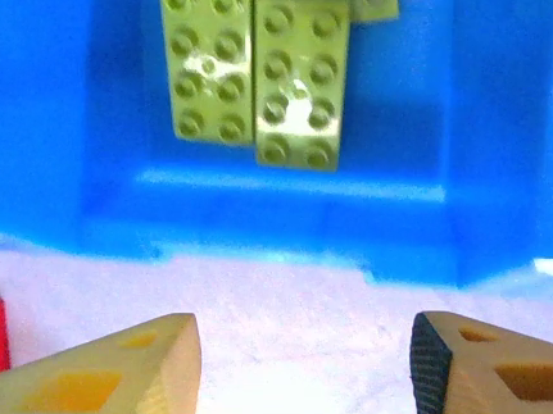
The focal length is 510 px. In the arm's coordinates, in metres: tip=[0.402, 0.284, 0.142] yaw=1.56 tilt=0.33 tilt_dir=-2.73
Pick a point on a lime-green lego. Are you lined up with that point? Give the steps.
Lime-green lego: pixel (302, 32)
Going straight down, the gripper lands at: (338, 211)
Offset right in the picture: about -0.013 m
Offset up in the picture: about 0.062 m
Picture right, in the arm's axes = (cos(yaw), sin(yaw)) = (cos(1.56), sin(1.56)) = (0.011, 1.000)
Picture up, in the arm's axes = (-sin(yaw), cos(yaw)) = (-1.000, 0.011)
Move = offset right * picture right + offset up * picture up = -0.013 * (0.011, 1.000) + 0.062 * (-1.000, 0.011) = (-0.062, -0.012) m
New position = tip + move = (0.402, 0.284) + (-0.062, -0.012) = (0.340, 0.272) m
Distance to move = sqrt((-0.062)^2 + (-0.012)^2) = 0.063 m
Lined up (within 0.02 m)? 0.063 >= 0.02, so no
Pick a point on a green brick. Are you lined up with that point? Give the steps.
Green brick: pixel (205, 1)
Going straight down, the gripper lands at: (338, 211)
Offset right in the picture: about -0.044 m
Offset up in the picture: about 0.073 m
Picture right, in the arm's axes = (cos(yaw), sin(yaw)) = (cos(1.56), sin(1.56)) = (0.011, 1.000)
Picture up, in the arm's axes = (-sin(yaw), cos(yaw)) = (-1.000, 0.011)
Move = offset right * picture right + offset up * picture up = -0.044 * (0.011, 1.000) + 0.073 * (-1.000, 0.011) = (-0.073, -0.043) m
New position = tip + move = (0.402, 0.284) + (-0.073, -0.043) = (0.329, 0.241) m
Distance to move = sqrt((-0.073)^2 + (-0.043)^2) = 0.085 m
Lined up (within 0.02 m)? 0.085 >= 0.02, so no
